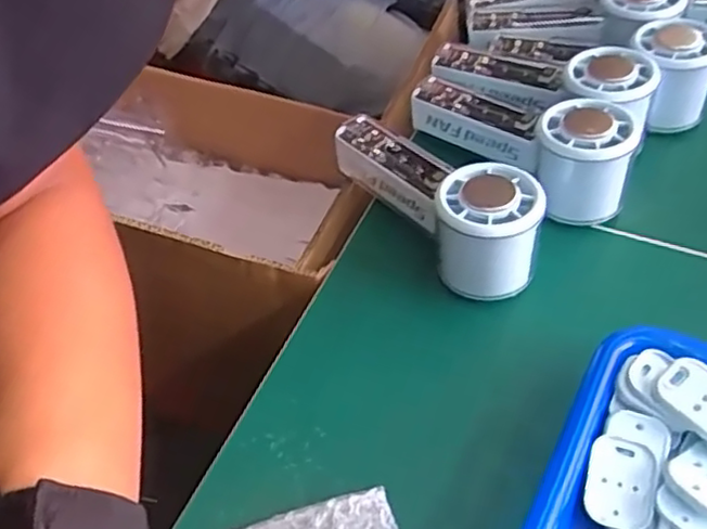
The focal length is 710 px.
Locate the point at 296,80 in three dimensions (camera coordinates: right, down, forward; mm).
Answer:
(-69, -223, 865)

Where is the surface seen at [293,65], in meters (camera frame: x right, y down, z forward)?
(-0.072, -0.239, 0.858)

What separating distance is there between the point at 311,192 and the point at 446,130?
1.352 feet

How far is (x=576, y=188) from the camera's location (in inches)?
16.68

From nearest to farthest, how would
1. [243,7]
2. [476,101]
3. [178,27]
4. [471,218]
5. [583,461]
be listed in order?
[583,461], [471,218], [476,101], [243,7], [178,27]

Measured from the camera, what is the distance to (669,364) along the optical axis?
34.4cm

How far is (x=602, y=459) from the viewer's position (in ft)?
1.068

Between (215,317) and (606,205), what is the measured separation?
25.7cm

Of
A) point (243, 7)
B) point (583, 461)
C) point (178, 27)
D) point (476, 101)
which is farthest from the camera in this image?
point (178, 27)

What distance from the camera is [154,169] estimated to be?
2.859 feet

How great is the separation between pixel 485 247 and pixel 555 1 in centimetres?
27.4

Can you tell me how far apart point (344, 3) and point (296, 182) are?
8.94 inches

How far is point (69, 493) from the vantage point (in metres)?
0.225

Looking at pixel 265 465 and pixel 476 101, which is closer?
pixel 265 465

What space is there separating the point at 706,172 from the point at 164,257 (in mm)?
379

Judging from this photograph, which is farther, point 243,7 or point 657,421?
point 243,7

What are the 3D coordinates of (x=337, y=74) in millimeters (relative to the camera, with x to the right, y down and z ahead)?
(-18, -222, 831)

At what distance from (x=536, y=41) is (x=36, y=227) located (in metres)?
0.384

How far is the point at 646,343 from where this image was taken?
0.354m

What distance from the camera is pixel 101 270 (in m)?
0.304

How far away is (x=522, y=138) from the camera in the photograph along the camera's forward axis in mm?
447

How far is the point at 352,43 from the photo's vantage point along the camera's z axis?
2.713 ft

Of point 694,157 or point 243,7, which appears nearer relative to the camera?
point 694,157
